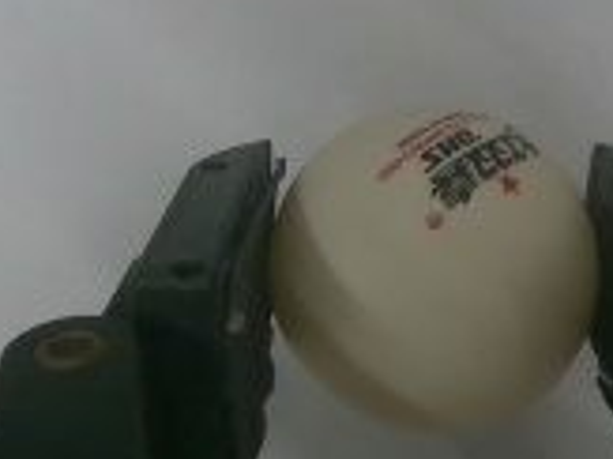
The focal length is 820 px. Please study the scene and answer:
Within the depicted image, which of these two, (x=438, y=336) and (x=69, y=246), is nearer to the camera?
(x=438, y=336)

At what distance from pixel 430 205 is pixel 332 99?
0.271 feet

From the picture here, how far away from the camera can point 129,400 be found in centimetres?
6.4

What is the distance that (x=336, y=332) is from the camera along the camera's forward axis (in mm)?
81

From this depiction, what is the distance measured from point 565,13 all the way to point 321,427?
0.293 ft

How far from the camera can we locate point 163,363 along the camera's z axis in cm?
7.4

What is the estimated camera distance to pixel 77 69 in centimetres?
15.3

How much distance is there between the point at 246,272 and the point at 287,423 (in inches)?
2.44

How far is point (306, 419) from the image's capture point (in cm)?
13.9

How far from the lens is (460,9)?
6.05 inches

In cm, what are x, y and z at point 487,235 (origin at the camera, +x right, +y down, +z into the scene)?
(1.6, 0.0, 7.2)

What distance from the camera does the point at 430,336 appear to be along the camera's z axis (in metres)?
0.076

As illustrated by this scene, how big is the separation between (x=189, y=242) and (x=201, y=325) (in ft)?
0.034

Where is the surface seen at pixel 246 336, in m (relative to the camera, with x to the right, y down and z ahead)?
(-0.006, 0.010, 0.082)

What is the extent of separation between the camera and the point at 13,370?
68mm
